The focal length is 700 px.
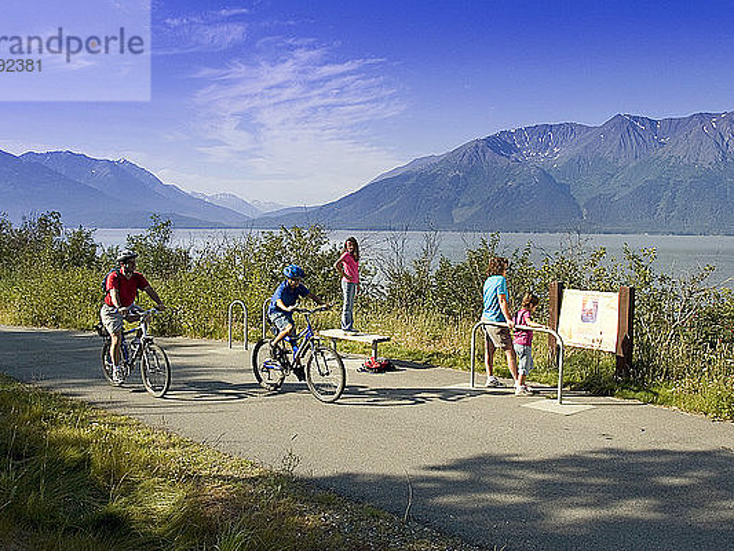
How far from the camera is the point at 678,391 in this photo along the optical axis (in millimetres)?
8659

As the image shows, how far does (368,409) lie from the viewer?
852 centimetres

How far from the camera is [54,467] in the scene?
550 cm

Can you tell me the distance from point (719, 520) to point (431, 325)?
9.26m

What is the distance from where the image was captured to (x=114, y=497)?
4.98 m

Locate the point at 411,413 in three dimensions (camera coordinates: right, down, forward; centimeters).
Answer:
(52, 162, 827)

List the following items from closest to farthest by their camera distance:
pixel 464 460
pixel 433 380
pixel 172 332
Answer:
pixel 464 460
pixel 433 380
pixel 172 332

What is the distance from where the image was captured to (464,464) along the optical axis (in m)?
6.29

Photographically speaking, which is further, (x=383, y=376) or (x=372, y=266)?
(x=372, y=266)

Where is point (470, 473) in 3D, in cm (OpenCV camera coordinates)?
(89, 170, 606)

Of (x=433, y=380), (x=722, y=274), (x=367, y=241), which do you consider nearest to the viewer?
(x=433, y=380)

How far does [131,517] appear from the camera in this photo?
4.66 m

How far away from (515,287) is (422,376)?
6.67 m

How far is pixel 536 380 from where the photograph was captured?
1017 centimetres

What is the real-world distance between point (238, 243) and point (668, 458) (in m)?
14.9

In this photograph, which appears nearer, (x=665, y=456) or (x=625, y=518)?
(x=625, y=518)

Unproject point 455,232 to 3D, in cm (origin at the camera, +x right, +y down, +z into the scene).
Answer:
(253, -125, 2027)

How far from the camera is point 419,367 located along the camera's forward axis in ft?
37.7

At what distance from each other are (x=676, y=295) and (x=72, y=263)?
76.7ft

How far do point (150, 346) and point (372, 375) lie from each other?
131 inches

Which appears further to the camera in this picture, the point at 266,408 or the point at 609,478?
the point at 266,408

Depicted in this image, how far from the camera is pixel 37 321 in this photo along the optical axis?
1900cm

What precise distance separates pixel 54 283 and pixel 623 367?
15.6 meters
